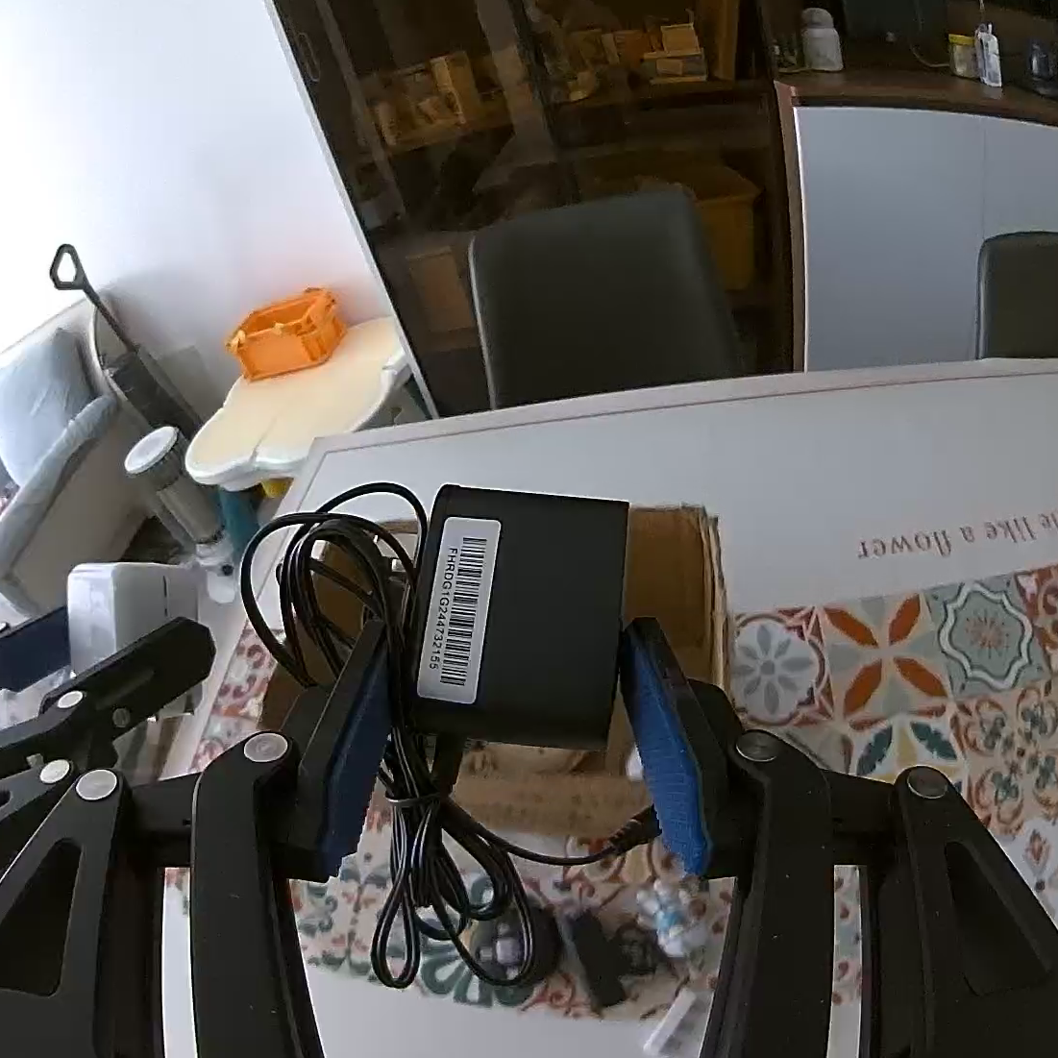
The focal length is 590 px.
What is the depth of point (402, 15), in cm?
83.9
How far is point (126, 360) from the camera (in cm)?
154.1
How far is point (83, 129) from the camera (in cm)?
124.4
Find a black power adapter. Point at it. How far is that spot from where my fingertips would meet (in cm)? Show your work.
Where the fingertips would meet: at (516, 647), depth: about 12.9 cm
Black power adapter: at (520, 578), depth: about 11.4 cm
Forward = object depth - fingertip depth = 11.4 - 12.9 = -1.5 cm
Right of the fingertips: about 0.1 cm
Down from the fingertips: about -1.8 cm
Distance = sqrt(forward^2 + right^2 + down^2) = sqrt((-1.5)^2 + 0.1^2 + (-1.8)^2) = 2.3 cm
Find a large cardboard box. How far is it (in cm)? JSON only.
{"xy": [509, 787], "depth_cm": 24.2}
